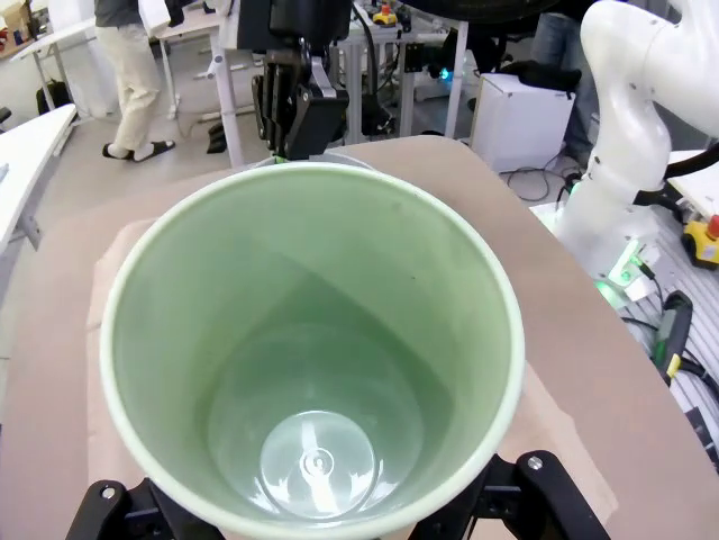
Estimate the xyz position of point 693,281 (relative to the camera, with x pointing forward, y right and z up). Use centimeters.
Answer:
(55.5, 62.3, -0.5)

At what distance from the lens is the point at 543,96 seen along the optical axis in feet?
5.637

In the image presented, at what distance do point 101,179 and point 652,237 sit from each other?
2.556m

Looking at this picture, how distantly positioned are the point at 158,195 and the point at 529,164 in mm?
2073

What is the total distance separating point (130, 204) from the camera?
46.1 cm

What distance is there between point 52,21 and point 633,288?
12.086ft

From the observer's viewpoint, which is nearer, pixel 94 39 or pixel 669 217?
pixel 669 217

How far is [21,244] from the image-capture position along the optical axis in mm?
1671

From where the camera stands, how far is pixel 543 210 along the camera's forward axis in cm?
64.9

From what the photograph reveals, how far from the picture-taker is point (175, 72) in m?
3.225

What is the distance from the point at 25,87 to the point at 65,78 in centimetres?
43.2

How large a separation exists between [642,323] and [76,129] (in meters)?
3.569

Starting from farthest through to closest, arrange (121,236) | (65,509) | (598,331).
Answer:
(121,236), (598,331), (65,509)

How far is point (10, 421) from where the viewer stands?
26.0cm

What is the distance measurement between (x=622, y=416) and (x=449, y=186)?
0.321 m

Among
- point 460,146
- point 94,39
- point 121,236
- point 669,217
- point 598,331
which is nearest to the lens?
point 598,331

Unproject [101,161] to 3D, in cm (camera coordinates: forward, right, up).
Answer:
(221.3, -160.5, 75.5)

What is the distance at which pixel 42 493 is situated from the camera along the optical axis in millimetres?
223

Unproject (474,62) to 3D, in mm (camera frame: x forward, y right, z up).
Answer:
(2336, 811, 1417)

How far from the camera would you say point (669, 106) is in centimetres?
34.4

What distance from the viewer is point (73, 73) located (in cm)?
230.3

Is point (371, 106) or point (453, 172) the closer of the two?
point (453, 172)

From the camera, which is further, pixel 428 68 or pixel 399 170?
pixel 428 68
